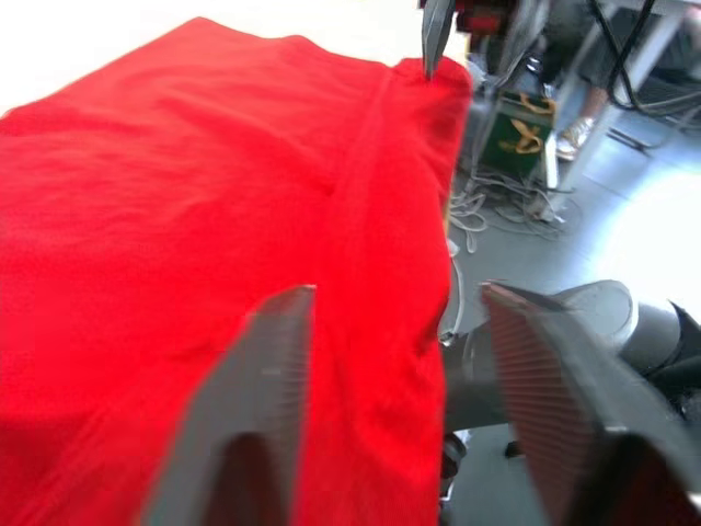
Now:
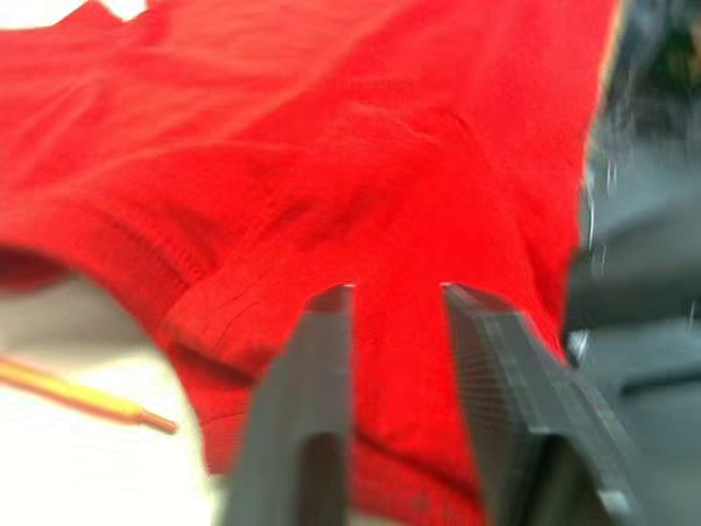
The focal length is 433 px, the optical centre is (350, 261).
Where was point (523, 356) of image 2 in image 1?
on the gripper
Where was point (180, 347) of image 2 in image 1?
out of view
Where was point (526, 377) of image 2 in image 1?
on the gripper
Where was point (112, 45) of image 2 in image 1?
out of view
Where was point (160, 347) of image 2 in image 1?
out of view
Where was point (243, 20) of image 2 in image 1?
[32, 171]
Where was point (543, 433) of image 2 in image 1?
on the gripper
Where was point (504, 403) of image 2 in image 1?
on the gripper
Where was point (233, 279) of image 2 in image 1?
out of view
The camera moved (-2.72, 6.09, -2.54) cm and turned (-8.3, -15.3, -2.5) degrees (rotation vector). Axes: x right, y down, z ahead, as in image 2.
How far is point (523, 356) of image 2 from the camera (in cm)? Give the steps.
In image 1: it moves with the camera, so can't triangulate
Estimated depth: about 6.7 cm
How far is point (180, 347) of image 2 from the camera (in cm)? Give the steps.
In image 1: out of view, so can't triangulate
Estimated depth: about 12.9 cm
